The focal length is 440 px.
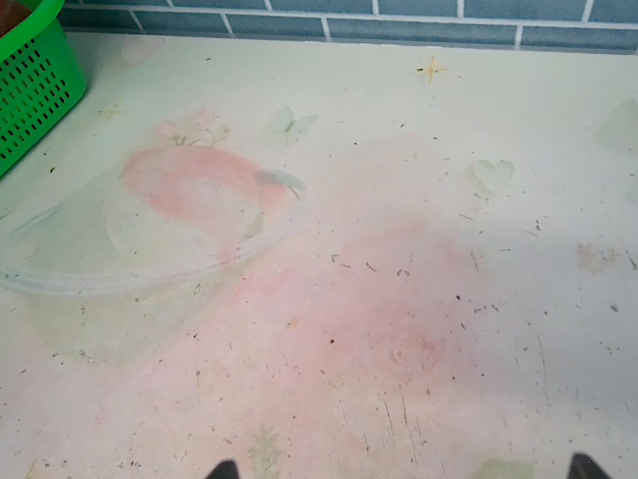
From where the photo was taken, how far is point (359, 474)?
0.898ft

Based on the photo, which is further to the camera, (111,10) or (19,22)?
(111,10)

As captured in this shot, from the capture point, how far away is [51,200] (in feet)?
1.483

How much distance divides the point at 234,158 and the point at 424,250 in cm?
20.0

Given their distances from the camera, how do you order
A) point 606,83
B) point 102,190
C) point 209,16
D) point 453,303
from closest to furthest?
point 453,303, point 606,83, point 102,190, point 209,16

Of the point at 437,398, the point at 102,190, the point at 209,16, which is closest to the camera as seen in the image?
the point at 437,398

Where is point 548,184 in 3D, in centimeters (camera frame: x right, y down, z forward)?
(19.0, -4.2, 33.5)

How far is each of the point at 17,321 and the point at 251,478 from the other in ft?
0.753

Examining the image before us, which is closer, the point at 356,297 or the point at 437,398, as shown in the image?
the point at 437,398

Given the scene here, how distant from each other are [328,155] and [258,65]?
15.1 centimetres

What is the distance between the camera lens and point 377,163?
1.263 feet

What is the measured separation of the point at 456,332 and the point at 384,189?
13.0 cm

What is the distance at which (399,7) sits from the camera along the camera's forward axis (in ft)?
1.495

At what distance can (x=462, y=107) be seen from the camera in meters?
0.395

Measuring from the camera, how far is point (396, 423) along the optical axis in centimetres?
28.1

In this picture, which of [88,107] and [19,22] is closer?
[19,22]

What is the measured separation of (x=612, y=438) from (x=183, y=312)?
306 mm

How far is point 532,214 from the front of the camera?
0.326 meters

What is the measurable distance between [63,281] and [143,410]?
137 mm

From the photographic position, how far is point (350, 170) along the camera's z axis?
1.276 ft

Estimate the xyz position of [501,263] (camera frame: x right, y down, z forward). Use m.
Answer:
(0.139, 0.017, 0.314)

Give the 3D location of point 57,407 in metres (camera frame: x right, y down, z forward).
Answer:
(-0.176, 0.108, 0.347)

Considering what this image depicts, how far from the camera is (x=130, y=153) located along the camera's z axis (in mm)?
460
